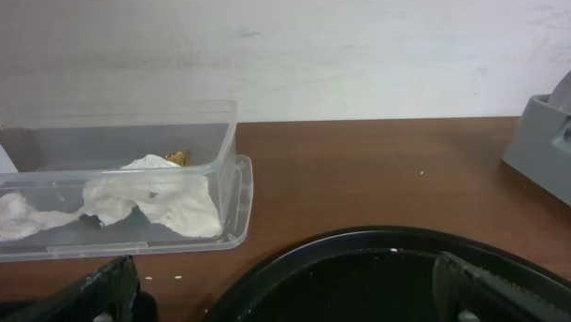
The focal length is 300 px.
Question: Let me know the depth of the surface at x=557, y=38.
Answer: approx. 0.568 m

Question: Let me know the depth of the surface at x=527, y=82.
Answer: approx. 0.608 m

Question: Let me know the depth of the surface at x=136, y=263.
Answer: approx. 0.314 m

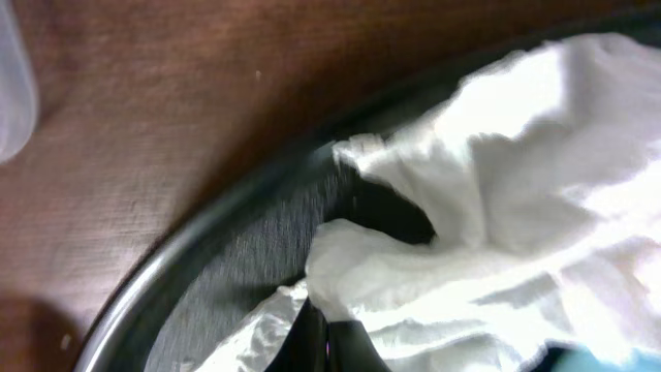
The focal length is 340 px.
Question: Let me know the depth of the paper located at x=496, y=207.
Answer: approx. 0.092 m

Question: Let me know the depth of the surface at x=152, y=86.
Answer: approx. 0.084 m

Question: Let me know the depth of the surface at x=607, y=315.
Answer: approx. 0.098 m

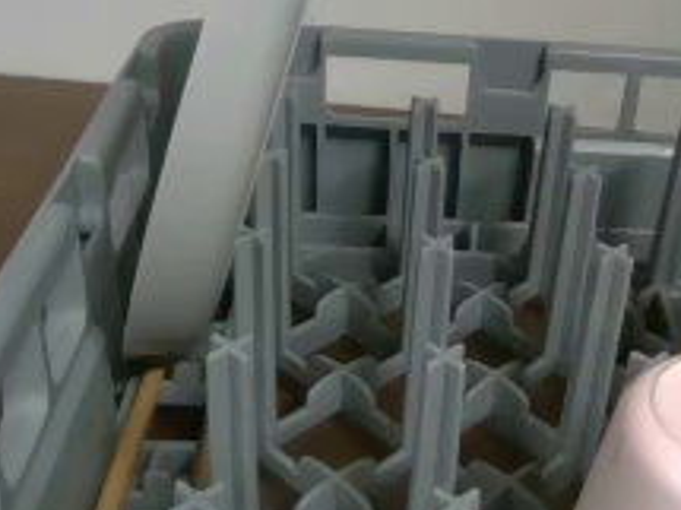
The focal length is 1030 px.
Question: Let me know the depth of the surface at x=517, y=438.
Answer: approx. 0.355 m

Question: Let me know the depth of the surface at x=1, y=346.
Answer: approx. 0.248 m

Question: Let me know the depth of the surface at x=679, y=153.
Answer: approx. 0.416 m

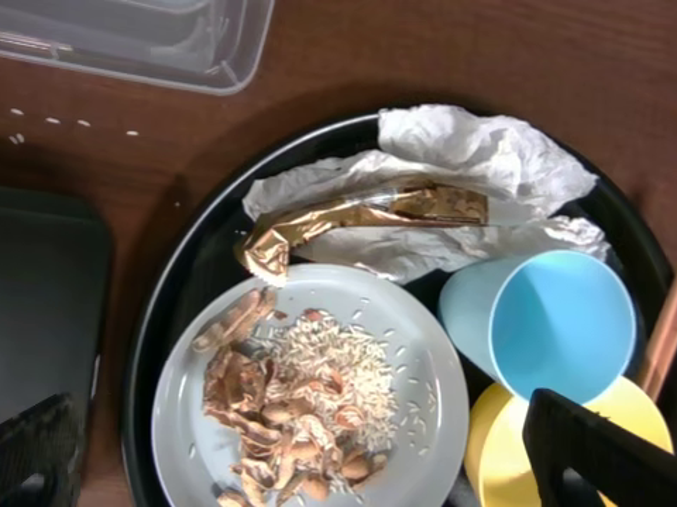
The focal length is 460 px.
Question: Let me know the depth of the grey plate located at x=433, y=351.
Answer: approx. 0.290 m

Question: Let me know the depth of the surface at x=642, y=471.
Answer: approx. 0.067 m

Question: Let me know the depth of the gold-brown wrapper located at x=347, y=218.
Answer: approx. 0.275 m

